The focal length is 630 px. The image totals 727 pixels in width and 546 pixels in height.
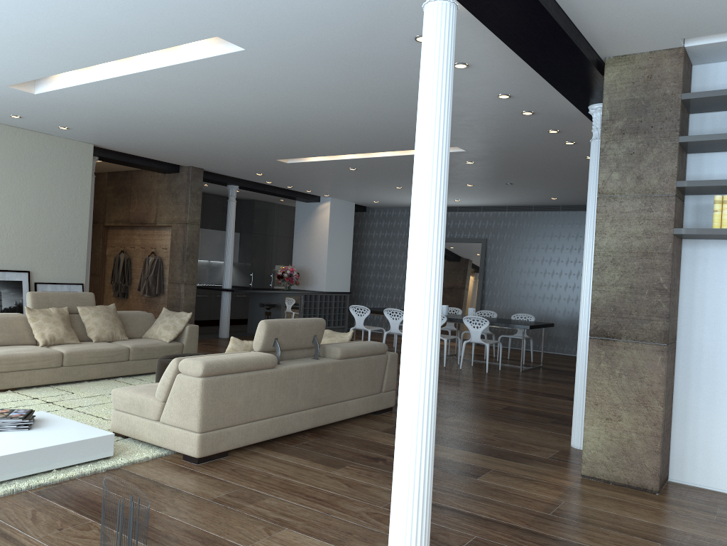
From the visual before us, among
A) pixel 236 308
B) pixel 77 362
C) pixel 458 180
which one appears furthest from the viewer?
pixel 236 308

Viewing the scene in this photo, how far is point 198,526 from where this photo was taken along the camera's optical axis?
128 inches

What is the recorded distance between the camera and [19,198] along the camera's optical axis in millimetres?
8245

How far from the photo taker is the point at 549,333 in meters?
12.8

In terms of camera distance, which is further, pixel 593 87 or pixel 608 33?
pixel 593 87

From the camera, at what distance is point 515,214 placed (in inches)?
523

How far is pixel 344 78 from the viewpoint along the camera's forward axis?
533cm

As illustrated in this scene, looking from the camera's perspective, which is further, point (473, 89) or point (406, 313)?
point (473, 89)

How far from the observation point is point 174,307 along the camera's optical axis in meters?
10.7

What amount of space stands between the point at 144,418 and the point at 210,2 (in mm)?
2894

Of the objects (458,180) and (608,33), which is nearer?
(608,33)

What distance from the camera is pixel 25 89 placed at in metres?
6.38

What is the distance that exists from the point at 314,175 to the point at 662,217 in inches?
287

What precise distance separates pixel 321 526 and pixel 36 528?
1.42 meters

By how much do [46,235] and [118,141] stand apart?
5.27ft

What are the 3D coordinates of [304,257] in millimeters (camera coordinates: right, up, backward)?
(-1311, 342, -14091)

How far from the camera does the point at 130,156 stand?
991 centimetres

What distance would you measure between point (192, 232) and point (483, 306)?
6.38 metres

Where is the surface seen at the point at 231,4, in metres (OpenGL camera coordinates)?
(-0.83, 1.69, -3.97)

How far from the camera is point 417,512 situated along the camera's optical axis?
111 inches

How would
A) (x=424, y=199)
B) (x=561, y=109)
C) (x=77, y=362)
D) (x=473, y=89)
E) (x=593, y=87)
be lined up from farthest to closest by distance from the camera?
(x=77, y=362)
(x=561, y=109)
(x=473, y=89)
(x=593, y=87)
(x=424, y=199)

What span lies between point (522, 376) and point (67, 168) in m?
7.12

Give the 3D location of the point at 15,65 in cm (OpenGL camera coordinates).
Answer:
(-305, 182, -552)
